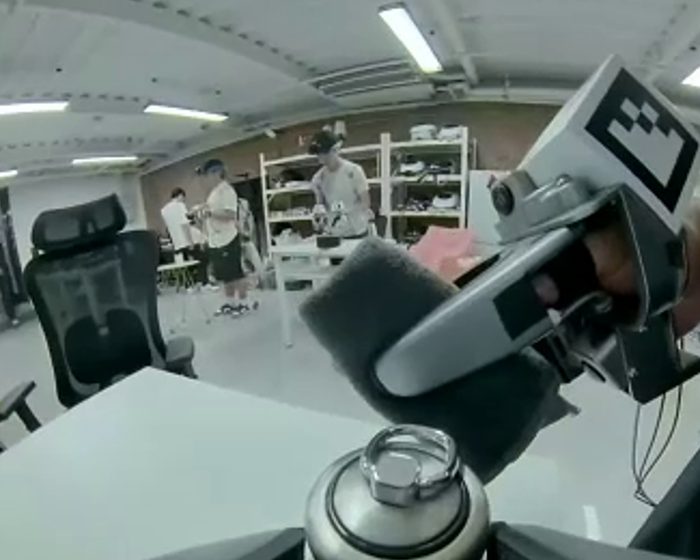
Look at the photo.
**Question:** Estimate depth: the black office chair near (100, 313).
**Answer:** 1.09 m

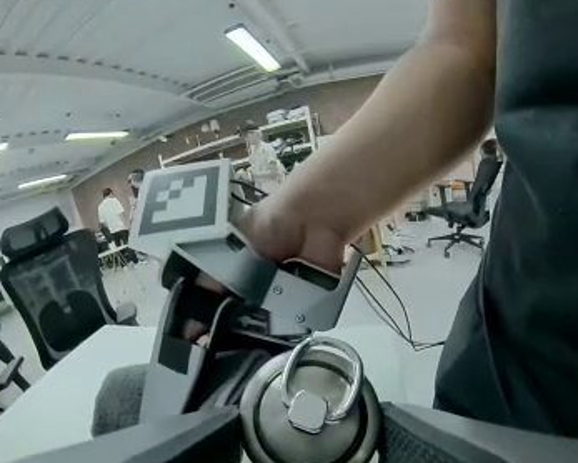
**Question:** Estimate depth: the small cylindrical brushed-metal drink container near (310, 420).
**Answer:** 0.08 m

